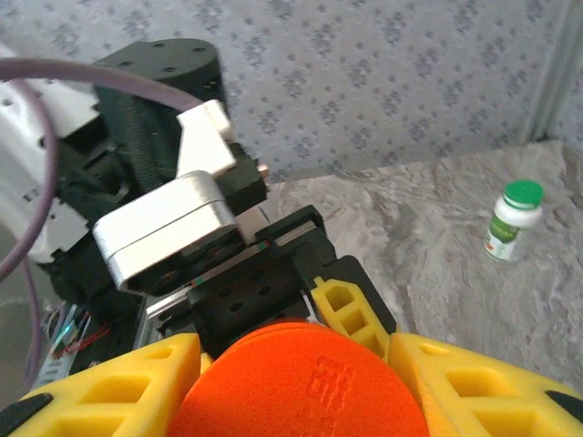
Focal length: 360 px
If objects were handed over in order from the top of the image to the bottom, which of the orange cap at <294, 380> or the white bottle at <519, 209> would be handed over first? the white bottle
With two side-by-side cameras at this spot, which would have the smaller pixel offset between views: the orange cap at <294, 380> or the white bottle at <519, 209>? the white bottle
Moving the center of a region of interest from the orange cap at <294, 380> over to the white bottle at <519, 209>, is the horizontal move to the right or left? right
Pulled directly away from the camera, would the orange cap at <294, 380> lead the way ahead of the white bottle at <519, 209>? no
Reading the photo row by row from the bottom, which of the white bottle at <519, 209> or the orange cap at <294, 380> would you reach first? the orange cap
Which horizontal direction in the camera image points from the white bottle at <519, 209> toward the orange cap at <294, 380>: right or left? left
